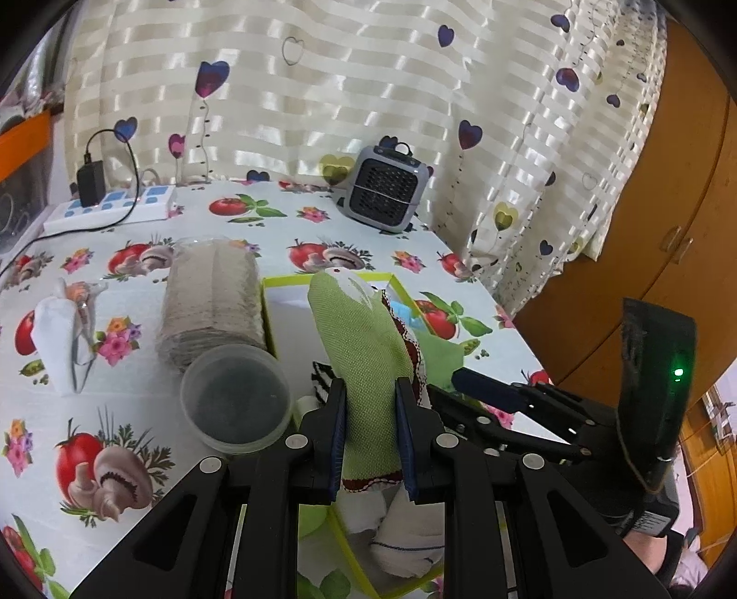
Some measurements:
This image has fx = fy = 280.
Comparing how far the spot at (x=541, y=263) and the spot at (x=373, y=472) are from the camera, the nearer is the spot at (x=373, y=472).
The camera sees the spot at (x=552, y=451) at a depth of 103 mm.
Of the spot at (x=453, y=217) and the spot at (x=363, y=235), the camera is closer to the spot at (x=363, y=235).
